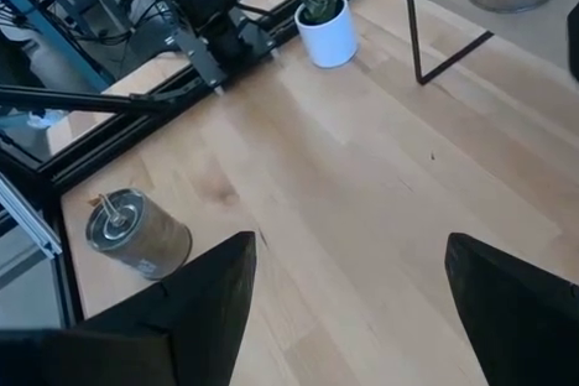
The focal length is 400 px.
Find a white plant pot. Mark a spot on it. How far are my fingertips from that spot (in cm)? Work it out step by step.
Where the fingertips would meet: at (356, 249), depth: about 10.9 cm
White plant pot: at (328, 37), depth: about 54.7 cm
Forward = object depth - fingertip depth = 54.7 - 10.9 = 43.8 cm
Right of the fingertips: about 0.4 cm
Down from the fingertips: about -21.5 cm
Total distance = sqrt(forward^2 + right^2 + down^2) = sqrt(43.8^2 + 0.4^2 + (-21.5)^2) = 48.8 cm
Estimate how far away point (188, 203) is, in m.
0.53
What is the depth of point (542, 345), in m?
0.07
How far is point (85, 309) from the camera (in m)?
0.49
